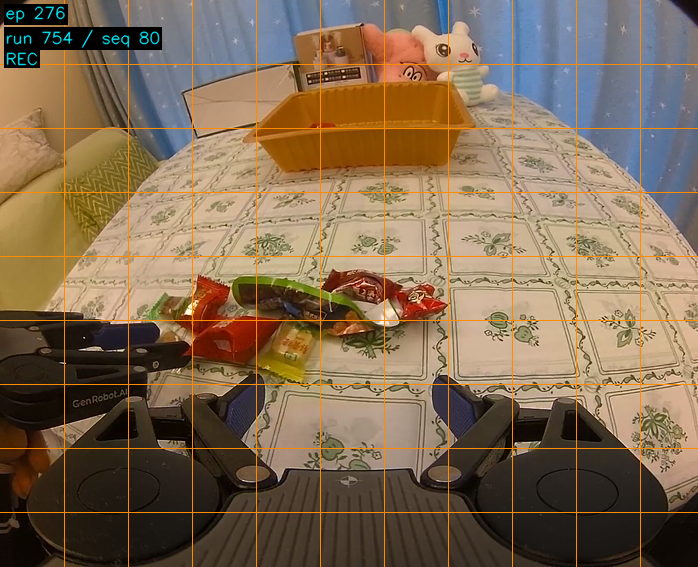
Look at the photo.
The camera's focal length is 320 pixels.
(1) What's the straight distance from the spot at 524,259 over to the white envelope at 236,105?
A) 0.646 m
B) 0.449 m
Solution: A
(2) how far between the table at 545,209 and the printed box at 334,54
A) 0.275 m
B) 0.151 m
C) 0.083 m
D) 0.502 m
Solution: D
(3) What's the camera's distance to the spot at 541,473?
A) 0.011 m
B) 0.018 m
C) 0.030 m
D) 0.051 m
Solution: D
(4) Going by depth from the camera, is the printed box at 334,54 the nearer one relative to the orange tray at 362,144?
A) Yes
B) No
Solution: B
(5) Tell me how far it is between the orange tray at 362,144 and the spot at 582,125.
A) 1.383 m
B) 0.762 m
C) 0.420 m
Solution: B
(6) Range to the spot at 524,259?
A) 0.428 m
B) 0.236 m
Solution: B
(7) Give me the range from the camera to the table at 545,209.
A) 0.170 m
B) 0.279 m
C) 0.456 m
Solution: B
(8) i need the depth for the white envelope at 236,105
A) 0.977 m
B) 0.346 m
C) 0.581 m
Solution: C
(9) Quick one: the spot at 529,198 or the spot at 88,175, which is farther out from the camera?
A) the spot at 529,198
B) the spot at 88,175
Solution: B
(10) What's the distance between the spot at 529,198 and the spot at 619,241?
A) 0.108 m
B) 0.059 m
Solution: A
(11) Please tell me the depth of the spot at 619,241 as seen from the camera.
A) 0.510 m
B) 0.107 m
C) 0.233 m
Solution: C
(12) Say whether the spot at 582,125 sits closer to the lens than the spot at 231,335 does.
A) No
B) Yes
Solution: A
